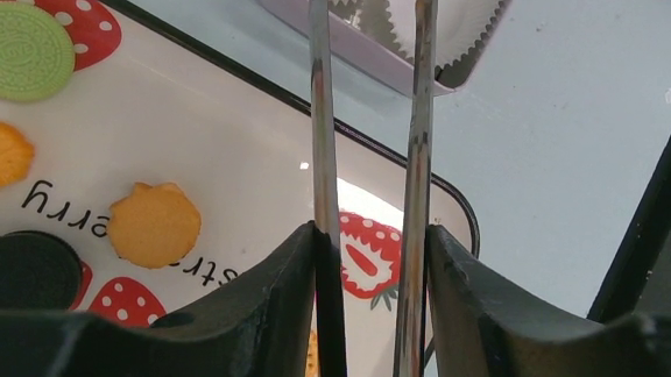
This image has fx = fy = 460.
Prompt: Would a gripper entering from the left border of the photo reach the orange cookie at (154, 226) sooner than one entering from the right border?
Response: Yes

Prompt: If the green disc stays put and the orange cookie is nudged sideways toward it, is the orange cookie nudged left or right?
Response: Left

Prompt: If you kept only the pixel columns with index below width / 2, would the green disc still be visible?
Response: Yes

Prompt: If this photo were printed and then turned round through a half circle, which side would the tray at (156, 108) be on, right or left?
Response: Right

